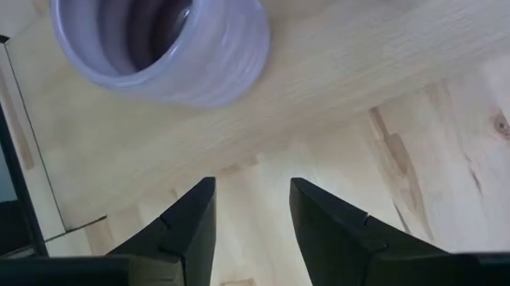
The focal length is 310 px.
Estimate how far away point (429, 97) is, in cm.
21.9
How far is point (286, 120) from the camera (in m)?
0.208
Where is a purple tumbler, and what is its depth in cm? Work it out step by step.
Pixel: (136, 17)
Edges: (57, 39), (269, 39)
Apparent size = 269 - 57 = 212 px
Actual size ≈ 12.2 cm
Depth = focal length × actual size / apparent size = 310 × 12.2 / 212 = 17.8 cm
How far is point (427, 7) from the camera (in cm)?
17.7
